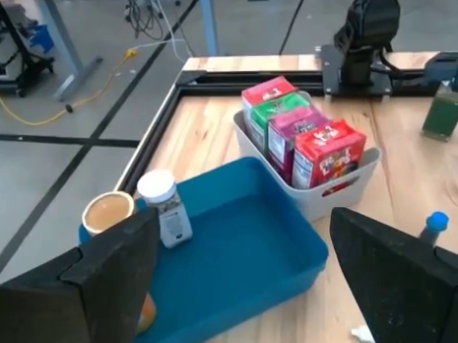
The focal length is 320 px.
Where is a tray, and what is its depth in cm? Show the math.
Location: (249, 262)
Edges: (178, 186), (244, 320)
Apparent span = √((244 - 178)² + (320 - 186)²) = 149 px
True span ≈ 18.9 cm
Distance from the camera = focal length × true span / apparent span = 320 × 18.9 / 149 = 40.6 cm
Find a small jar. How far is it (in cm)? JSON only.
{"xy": [155, 184], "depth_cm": 37.7}
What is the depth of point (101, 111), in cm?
233.5
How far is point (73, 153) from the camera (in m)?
2.025
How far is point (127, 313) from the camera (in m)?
0.080
